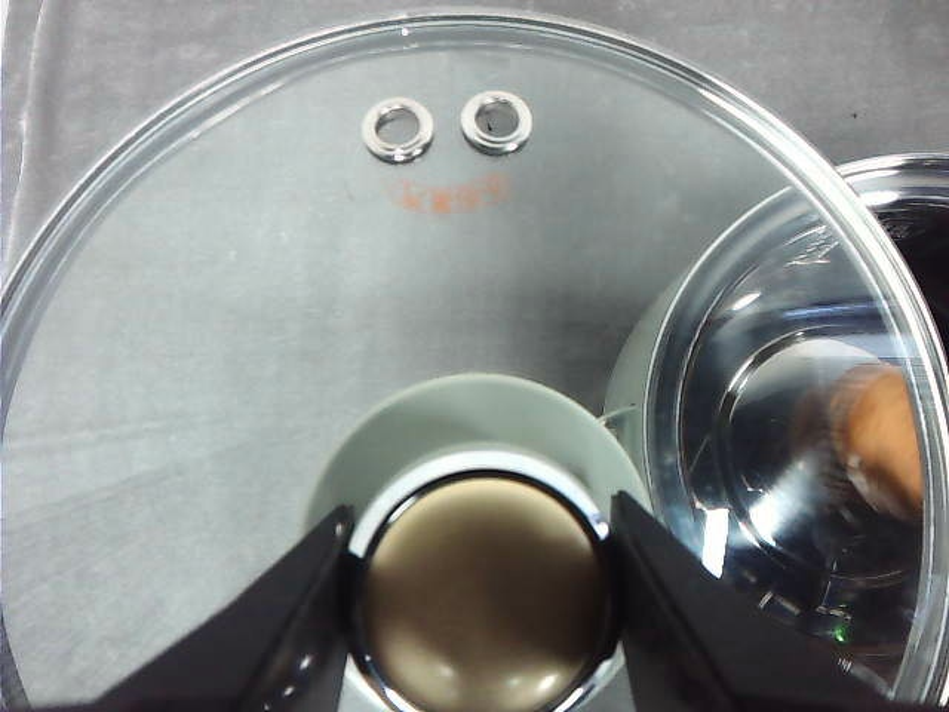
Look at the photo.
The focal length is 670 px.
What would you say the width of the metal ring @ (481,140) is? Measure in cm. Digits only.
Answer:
4.7
